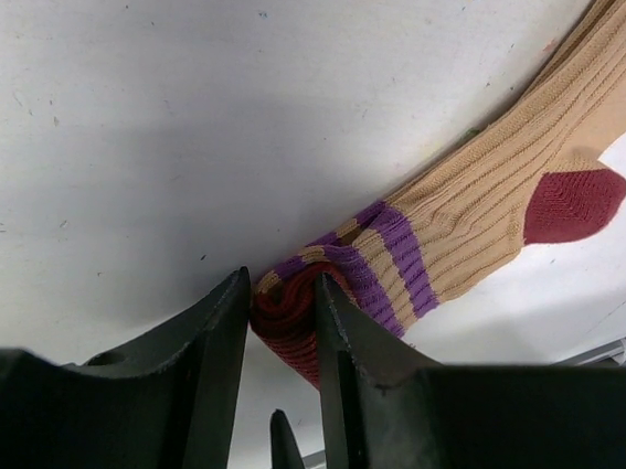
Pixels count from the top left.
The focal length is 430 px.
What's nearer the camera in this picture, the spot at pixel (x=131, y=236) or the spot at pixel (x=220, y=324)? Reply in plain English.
The spot at pixel (x=220, y=324) is the nearer one.
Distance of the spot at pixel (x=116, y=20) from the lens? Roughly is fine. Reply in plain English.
Looks like 88 millimetres.
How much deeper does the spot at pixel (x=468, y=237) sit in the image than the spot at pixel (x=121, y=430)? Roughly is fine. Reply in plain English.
by 128 millimetres
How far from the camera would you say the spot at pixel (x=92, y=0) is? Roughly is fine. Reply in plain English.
About 84 millimetres.
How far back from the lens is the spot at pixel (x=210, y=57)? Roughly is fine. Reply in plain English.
The spot at pixel (x=210, y=57) sits about 102 millimetres away.
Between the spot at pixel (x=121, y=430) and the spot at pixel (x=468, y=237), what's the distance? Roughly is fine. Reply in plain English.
About 156 millimetres.
